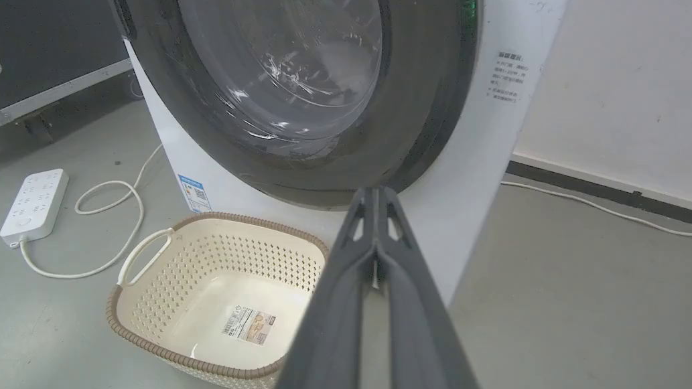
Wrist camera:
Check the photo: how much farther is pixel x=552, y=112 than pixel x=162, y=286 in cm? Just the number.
21.1
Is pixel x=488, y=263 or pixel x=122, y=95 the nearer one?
pixel x=488, y=263
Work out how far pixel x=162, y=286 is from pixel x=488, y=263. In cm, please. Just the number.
67.2
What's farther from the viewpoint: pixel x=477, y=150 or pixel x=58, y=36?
pixel x=58, y=36
